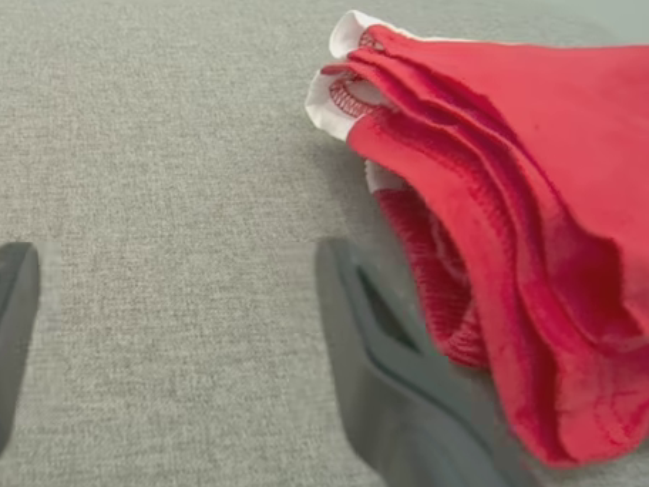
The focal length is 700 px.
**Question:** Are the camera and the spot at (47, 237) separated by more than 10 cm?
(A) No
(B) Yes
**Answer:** B

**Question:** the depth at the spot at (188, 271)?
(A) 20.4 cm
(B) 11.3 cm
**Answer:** A

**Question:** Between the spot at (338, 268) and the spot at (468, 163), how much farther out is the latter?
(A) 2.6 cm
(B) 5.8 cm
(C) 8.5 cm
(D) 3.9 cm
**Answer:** C

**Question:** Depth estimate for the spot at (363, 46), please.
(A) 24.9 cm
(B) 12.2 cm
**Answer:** A

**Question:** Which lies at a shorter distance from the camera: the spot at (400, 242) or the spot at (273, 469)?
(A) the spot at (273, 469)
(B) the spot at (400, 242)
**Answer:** A

